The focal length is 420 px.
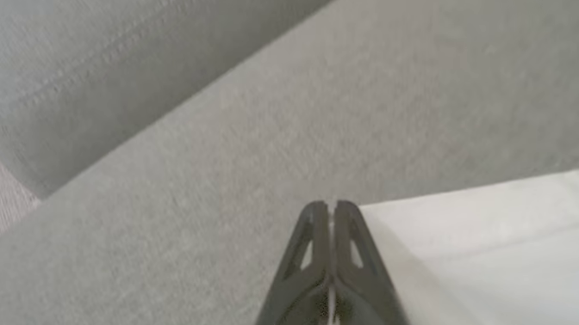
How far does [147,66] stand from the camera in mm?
328

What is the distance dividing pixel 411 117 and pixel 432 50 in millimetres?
38

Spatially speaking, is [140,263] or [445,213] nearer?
[445,213]

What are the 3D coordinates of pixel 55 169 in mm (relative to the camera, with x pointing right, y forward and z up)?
(-185, 350, -6)

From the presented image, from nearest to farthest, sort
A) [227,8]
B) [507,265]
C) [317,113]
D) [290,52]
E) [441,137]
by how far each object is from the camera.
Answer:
1. [507,265]
2. [441,137]
3. [317,113]
4. [290,52]
5. [227,8]

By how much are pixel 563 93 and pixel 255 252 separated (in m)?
0.131

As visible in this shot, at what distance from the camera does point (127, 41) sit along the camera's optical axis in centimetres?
32.0

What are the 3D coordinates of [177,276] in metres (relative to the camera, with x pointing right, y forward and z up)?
(-0.043, 0.166, -0.044)

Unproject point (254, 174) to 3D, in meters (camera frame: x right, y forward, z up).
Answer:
(-0.014, 0.179, -0.005)

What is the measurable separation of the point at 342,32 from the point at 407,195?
101mm

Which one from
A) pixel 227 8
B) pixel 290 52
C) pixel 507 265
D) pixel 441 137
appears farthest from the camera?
pixel 227 8

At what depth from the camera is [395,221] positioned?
145 mm

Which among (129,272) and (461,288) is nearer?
(461,288)

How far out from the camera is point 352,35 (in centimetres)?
20.8

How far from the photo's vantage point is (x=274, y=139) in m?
0.186

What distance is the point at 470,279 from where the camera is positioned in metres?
0.126

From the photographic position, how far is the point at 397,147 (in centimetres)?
16.2

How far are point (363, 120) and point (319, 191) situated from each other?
0.119ft

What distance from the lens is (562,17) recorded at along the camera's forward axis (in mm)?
168

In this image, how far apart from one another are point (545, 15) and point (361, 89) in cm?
8.5

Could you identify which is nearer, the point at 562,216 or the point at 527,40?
the point at 562,216

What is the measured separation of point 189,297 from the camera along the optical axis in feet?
0.522

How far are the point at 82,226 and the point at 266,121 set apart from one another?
0.324 ft
